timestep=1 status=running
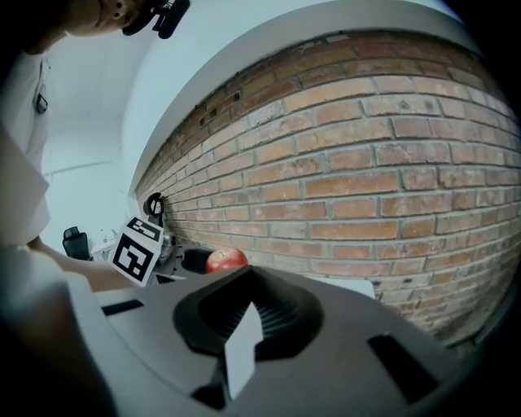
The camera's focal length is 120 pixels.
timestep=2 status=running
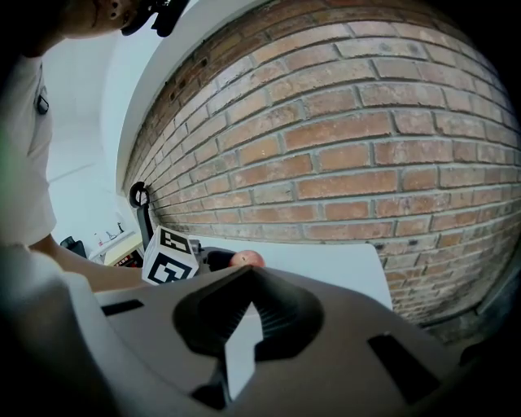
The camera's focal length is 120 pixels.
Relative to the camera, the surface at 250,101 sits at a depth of 24 cm.
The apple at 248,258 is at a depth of 24 cm.
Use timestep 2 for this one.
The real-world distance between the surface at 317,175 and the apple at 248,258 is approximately 23 cm.
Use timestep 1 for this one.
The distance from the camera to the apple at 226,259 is 19 cm.
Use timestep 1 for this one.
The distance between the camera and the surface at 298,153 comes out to 29 cm.
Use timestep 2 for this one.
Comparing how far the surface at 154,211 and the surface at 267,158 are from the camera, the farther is the surface at 154,211.
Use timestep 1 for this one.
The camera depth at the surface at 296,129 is 27 cm.
